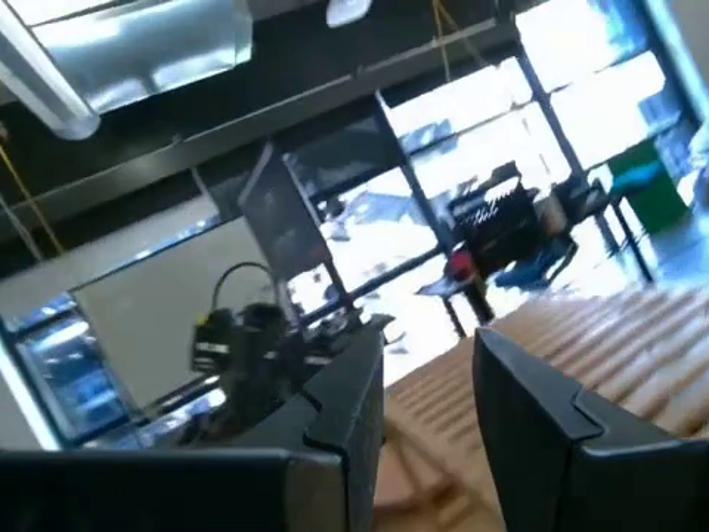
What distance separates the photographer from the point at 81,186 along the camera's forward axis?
3.088 m

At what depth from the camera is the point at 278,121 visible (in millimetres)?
3284

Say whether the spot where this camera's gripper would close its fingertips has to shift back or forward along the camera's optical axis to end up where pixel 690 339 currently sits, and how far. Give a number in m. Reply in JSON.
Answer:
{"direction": "forward", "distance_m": 0.176}

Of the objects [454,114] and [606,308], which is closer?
[606,308]

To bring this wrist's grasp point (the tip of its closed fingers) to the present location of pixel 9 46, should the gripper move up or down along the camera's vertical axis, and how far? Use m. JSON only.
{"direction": "up", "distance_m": 0.799}

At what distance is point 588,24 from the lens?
357.5 centimetres

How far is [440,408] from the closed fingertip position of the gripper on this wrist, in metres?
0.311

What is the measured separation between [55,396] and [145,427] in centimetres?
62.5

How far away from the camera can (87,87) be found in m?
2.273

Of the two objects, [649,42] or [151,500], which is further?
[649,42]

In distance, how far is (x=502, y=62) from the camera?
3.514m

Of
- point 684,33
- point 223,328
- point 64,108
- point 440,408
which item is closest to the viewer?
point 440,408

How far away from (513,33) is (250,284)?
8.712ft

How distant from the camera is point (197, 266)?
10.065 ft

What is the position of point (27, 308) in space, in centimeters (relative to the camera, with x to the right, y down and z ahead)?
(-203.8, 26.3, 308.3)

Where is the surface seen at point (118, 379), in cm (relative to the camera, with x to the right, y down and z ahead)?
(-145.1, 69.9, 302.9)

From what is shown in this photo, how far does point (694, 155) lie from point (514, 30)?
166.9 centimetres

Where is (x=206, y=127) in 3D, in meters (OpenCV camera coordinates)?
(-0.970, -0.909, 3.204)

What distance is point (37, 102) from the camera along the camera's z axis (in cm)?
208.2

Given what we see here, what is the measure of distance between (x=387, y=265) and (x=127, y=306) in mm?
1709

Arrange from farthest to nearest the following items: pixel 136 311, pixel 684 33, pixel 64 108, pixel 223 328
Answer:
pixel 684 33 > pixel 136 311 > pixel 64 108 > pixel 223 328

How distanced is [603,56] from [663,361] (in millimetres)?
4120

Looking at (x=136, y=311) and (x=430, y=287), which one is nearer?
(x=136, y=311)

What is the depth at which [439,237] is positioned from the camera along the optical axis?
3.468 m

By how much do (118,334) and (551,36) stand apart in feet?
12.125

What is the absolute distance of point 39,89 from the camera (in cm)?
201.4

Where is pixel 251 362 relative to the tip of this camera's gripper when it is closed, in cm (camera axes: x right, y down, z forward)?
(-13.9, 9.8, 47.7)
